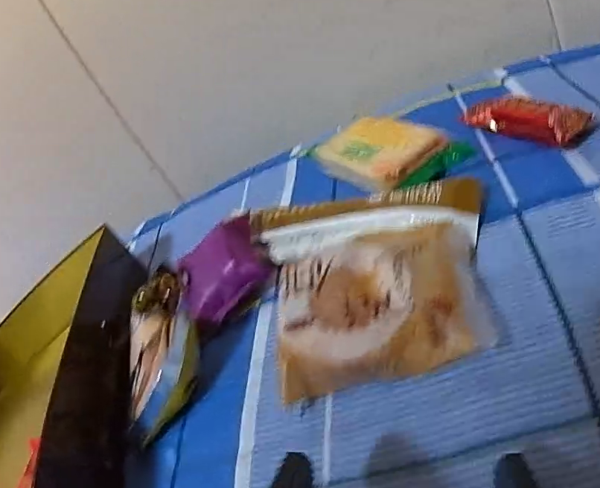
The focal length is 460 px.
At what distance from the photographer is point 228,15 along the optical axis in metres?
0.35

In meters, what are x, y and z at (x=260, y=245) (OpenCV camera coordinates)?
(-0.022, 0.000, 0.257)

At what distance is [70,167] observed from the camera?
0.44 meters

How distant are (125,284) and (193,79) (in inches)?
7.54

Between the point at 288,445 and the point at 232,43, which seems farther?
the point at 232,43

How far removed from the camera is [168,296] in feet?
0.77

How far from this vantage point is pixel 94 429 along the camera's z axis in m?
0.20

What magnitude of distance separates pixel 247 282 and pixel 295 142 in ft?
0.71

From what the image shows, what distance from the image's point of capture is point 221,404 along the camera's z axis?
197 millimetres

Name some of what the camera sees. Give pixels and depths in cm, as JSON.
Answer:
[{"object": "small red bar", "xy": [528, 120], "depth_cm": 21.9}, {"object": "yellow cracker pack", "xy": [378, 150], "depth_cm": 25.9}, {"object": "purple wrapper", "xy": [223, 277], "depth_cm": 23.5}, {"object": "tan pastry bag", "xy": [374, 299], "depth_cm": 16.2}, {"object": "dark bag", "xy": [158, 352], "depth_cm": 19.7}]

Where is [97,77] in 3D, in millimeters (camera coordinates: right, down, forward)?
(-197, -165, 386)

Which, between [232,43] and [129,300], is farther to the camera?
[232,43]

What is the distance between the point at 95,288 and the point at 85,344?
0.163 feet

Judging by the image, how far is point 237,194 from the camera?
359mm

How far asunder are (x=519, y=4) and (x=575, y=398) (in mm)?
342

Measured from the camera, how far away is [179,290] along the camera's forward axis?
239 millimetres

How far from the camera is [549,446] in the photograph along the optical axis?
10.7cm

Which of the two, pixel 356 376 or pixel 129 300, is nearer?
pixel 356 376
